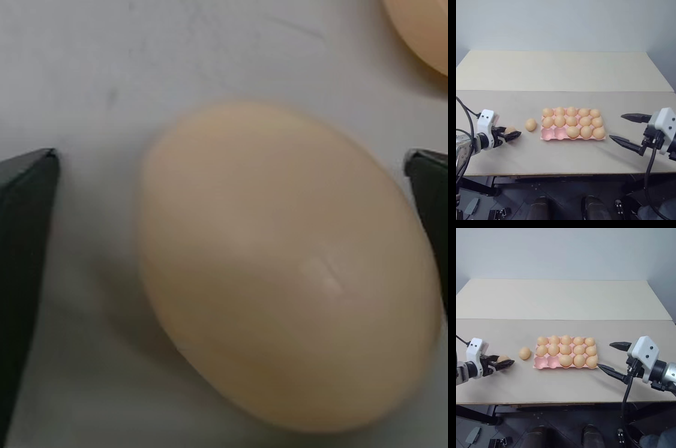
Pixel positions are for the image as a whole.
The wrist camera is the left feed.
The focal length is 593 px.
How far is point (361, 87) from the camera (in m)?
0.119
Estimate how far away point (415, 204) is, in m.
0.101
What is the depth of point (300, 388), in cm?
7.4
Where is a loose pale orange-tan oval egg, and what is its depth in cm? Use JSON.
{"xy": [288, 262], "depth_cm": 7.3}
